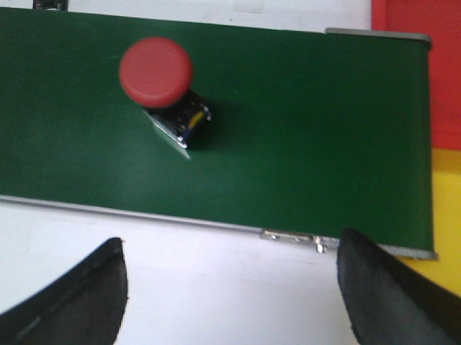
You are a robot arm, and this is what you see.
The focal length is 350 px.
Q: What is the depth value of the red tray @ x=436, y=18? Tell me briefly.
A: About 13.6 in.
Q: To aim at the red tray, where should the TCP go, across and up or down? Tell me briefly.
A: 7.7 in right and 3.2 in up, roughly.
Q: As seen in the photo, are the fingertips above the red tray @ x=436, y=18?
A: No.
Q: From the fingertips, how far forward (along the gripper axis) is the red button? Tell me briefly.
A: Looks like 3.7 in.
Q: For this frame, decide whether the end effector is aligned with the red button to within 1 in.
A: no
